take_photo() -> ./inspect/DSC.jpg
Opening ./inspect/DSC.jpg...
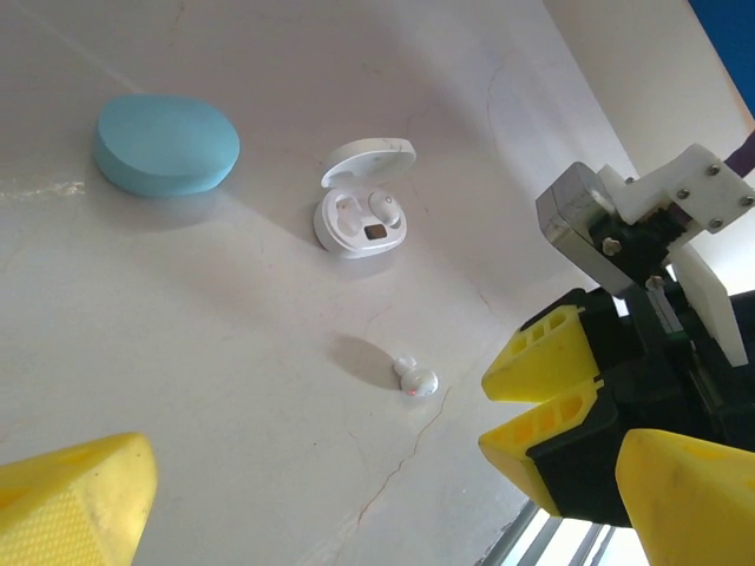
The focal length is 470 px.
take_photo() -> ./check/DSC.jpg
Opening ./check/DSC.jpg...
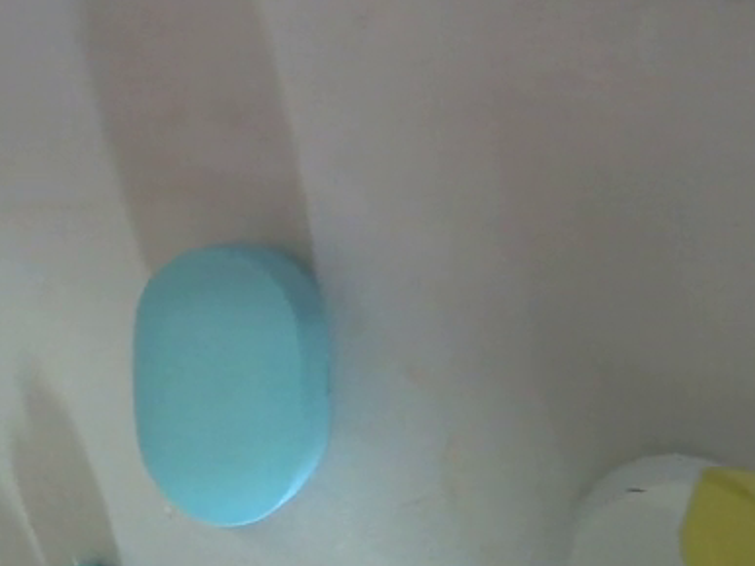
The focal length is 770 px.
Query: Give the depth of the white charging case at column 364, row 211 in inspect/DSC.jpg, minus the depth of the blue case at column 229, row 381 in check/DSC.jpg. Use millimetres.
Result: 103 millimeters
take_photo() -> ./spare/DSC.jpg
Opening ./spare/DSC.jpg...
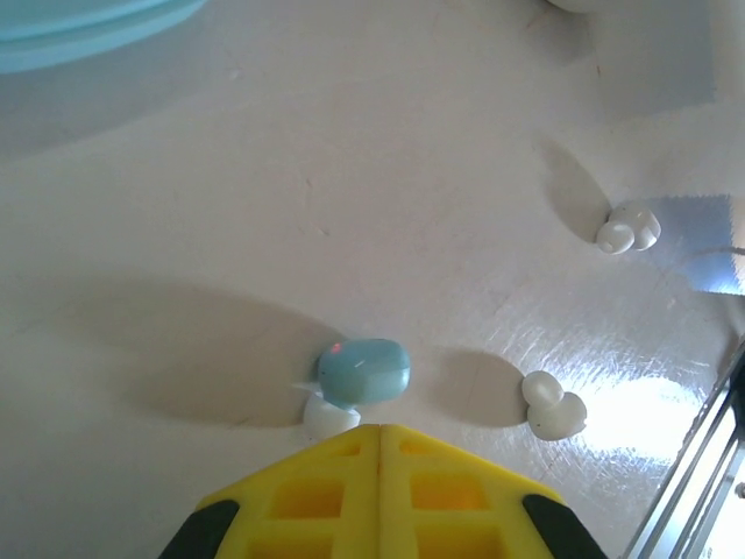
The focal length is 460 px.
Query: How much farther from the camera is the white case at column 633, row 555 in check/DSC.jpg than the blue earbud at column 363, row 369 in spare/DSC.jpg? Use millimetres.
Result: 35 millimeters
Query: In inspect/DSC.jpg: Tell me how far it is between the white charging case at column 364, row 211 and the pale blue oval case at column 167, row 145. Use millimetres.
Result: ~108 millimeters
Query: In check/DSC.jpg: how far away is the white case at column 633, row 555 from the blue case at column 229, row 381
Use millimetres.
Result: ~81 millimeters
